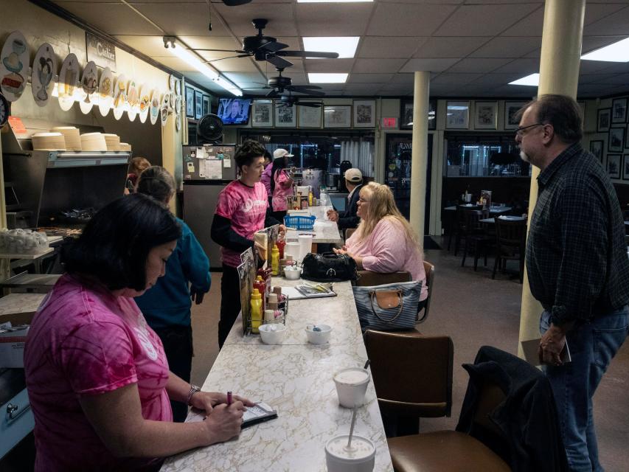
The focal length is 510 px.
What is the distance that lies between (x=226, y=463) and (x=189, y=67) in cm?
734

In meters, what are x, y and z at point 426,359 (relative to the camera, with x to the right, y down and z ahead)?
(0.51, 0.56, 2.31)

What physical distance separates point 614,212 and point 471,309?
4.07 metres

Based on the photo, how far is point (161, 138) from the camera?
26.0ft

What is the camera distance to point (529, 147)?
2.29m

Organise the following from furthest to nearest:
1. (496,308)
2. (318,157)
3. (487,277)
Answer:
1. (318,157)
2. (487,277)
3. (496,308)

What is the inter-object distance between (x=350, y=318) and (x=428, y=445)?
744 mm

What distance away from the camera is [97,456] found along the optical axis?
131cm

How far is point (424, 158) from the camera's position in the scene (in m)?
8.32

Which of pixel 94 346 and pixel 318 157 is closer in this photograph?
pixel 94 346

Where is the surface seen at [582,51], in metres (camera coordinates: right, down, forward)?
(3.38, -2.31, 6.38)

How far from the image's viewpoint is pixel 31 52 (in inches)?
163

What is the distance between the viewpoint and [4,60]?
3.59 m

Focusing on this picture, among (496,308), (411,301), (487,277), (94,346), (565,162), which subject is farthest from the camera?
(487,277)

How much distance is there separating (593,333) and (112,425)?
6.25ft

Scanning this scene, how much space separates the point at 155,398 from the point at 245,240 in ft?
7.20

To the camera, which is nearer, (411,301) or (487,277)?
(411,301)

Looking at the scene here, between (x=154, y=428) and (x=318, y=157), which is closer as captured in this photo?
(x=154, y=428)

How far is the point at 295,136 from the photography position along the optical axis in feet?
38.0

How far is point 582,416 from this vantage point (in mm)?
2160

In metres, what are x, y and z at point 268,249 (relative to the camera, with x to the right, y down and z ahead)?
(-0.31, 0.09, 3.42)

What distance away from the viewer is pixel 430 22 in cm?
510

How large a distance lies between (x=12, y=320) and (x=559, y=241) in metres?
2.57
